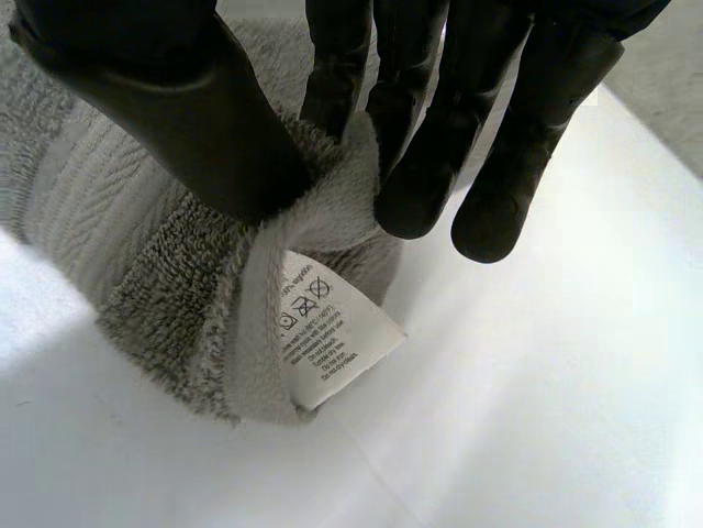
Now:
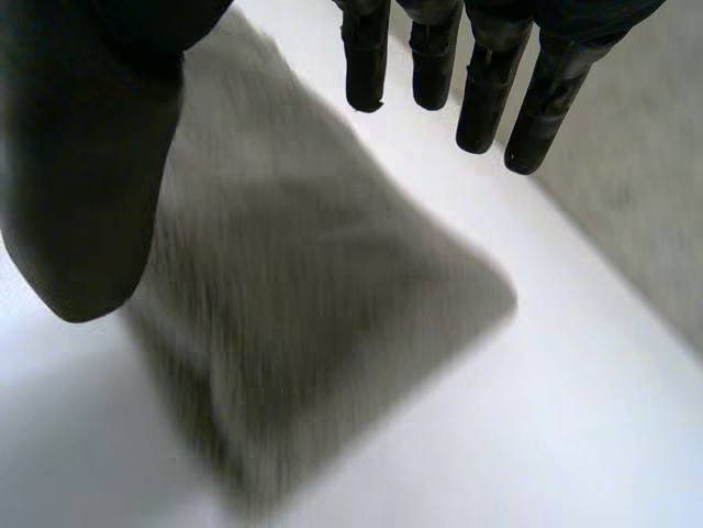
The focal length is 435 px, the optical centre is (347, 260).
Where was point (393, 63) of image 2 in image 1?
out of view
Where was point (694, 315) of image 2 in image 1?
[663, 90]
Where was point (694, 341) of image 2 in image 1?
[662, 122]
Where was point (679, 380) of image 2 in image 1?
[632, 163]
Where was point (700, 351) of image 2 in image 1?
[667, 132]
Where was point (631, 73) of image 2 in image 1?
out of view
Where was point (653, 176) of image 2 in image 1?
out of view
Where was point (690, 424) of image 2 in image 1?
[633, 204]
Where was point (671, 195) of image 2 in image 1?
out of view
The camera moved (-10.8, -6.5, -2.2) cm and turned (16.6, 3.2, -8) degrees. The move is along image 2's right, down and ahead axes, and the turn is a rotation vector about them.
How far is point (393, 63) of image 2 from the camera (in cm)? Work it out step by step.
In image 1: out of view, so can't triangulate
Depth ≈ 62.2 cm
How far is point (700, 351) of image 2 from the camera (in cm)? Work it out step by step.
In image 1: (667, 132)
Lens distortion: small
Corrected for the turn = (667, 132) rotated by (-16.6, -3.2, 8) degrees = (628, 304)
Shift in x = 628 - 700 = -72 px
Pixels from centre = 628 - 347 = 281 px
Depth = (focal length × move right - pixels from centre × move ahead) / shift = (435 × (-10.8) - 281 × (-2.2)) / (-72) = (-4698 - (-618.2)) / (-72) = -4079.8 / (-72) = 56.7 cm
